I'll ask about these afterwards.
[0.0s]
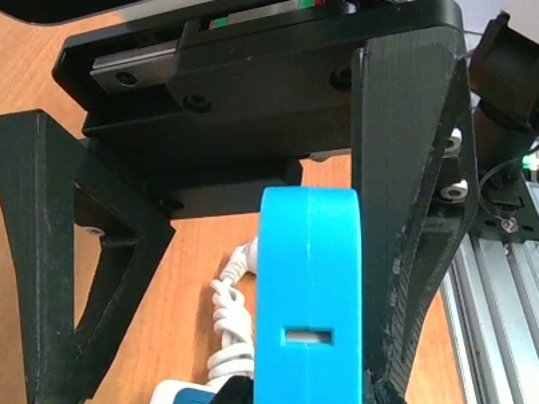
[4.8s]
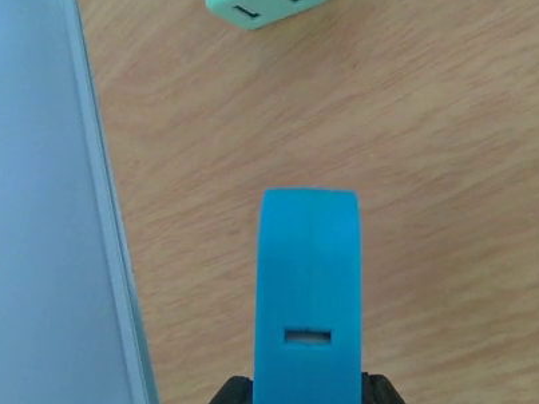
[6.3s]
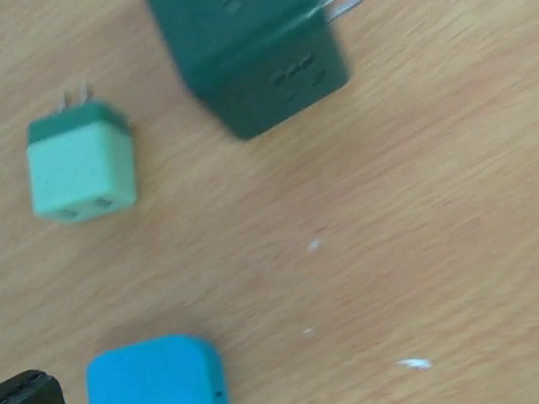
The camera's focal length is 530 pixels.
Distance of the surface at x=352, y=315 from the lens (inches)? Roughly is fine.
The surface at x=352, y=315 sits about 8 inches away.

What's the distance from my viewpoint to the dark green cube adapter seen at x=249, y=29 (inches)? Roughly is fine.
Around 7 inches.

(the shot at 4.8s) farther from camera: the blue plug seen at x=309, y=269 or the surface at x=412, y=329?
That's the surface at x=412, y=329.

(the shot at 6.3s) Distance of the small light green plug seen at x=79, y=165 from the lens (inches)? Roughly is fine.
9 inches or so.

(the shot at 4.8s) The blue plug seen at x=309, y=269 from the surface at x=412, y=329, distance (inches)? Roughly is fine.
Best guess: 3 inches.

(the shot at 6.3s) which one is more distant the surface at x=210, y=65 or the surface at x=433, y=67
The surface at x=433, y=67 is the more distant one.

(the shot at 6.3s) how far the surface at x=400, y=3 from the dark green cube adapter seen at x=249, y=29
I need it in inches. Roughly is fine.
They're about 3 inches apart.

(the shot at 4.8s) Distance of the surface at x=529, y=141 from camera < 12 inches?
Yes

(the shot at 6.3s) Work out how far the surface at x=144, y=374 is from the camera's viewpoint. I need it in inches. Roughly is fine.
Its depth is about 8 inches.

